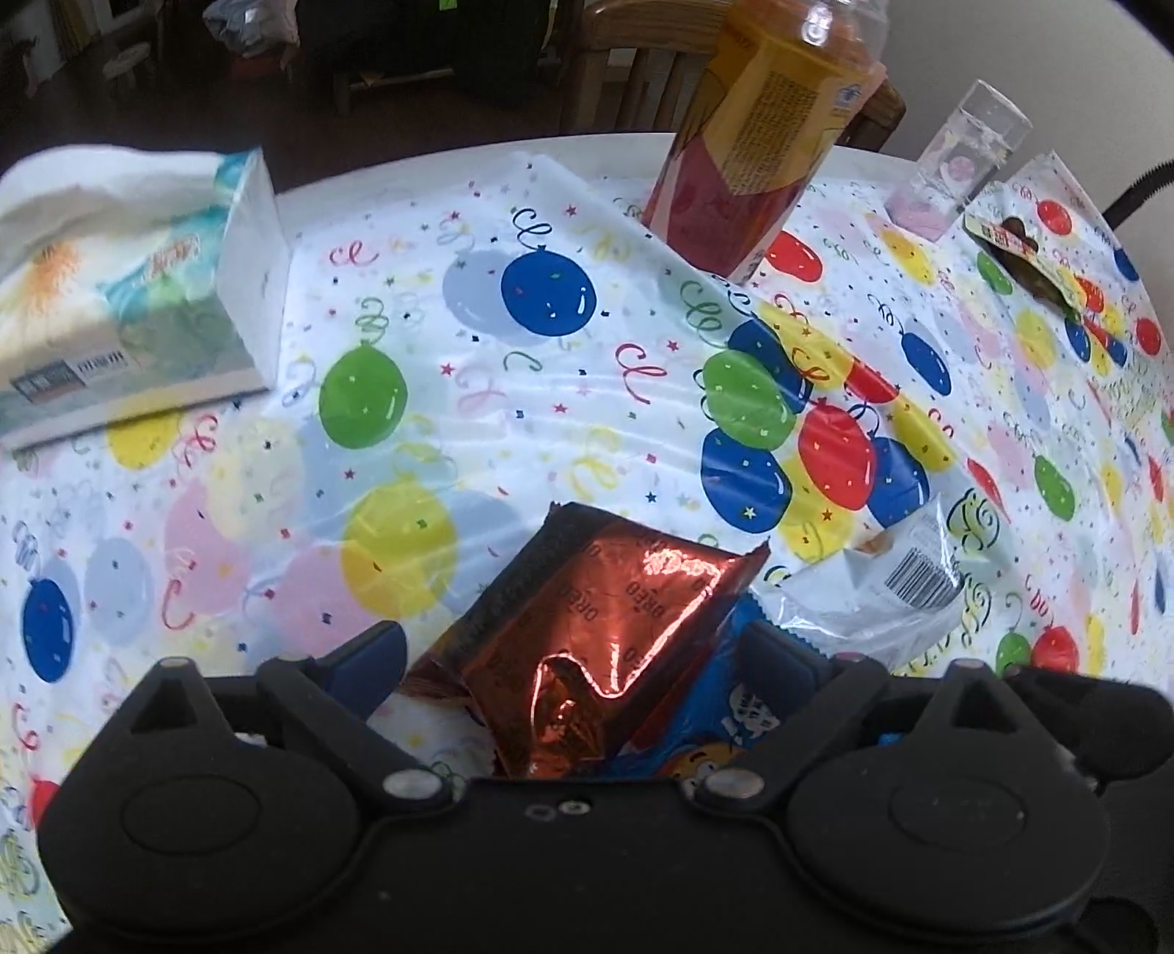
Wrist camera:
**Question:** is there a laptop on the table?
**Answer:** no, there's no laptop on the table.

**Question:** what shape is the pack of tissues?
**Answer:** a rectangular block

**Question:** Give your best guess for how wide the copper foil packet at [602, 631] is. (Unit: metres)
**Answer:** about 0.073 m

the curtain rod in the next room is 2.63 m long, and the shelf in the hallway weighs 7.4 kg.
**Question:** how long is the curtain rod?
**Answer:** the curtain rod is 2.63 m long.

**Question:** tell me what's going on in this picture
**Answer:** a black gripper is over a table with a colourful balloon-print cover, with snack wrappers, a pack of tissues and a drink bottle on it.

